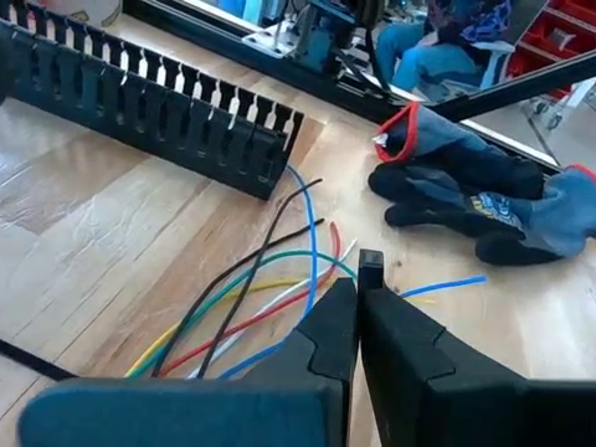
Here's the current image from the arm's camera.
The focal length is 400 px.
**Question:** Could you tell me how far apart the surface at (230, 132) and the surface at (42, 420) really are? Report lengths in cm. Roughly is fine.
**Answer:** 23 cm

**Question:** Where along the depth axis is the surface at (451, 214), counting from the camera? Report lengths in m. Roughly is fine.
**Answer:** 0.31 m

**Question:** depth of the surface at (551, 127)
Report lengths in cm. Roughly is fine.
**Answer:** 336 cm

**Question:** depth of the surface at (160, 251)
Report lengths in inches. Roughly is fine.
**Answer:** 8 in

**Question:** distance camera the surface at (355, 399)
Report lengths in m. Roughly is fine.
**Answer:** 0.18 m

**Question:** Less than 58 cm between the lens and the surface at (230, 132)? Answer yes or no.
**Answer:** Yes

